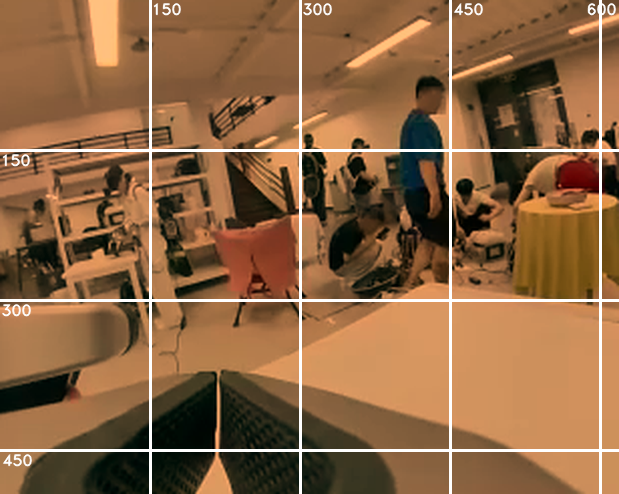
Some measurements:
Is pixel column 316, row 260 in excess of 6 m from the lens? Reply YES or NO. NO
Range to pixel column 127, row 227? 2.36 m
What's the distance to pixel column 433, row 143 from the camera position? 2.02 m
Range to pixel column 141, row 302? 2.23 m
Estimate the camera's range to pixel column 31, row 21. 1.40 m
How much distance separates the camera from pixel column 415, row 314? 0.65 m
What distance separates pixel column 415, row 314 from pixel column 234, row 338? 2.01 m
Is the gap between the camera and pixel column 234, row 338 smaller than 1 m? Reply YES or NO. NO
